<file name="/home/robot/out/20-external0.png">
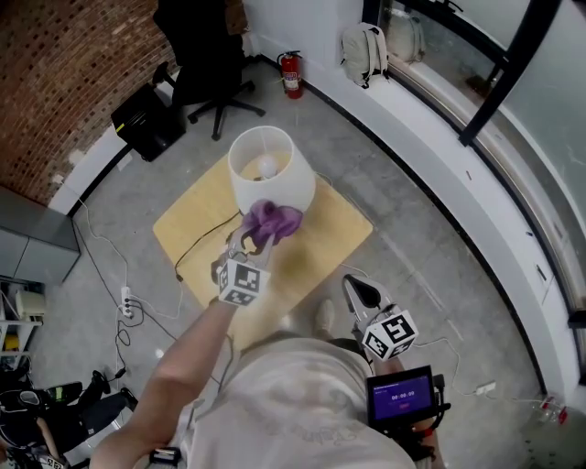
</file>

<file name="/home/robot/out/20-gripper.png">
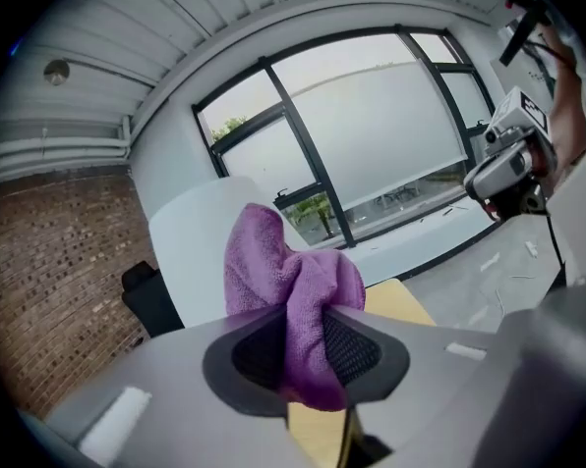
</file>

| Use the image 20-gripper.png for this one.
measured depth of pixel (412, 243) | 101.5cm |
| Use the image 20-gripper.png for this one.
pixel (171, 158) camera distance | 116.0cm |
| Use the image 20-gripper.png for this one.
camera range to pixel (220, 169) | 137.4cm |
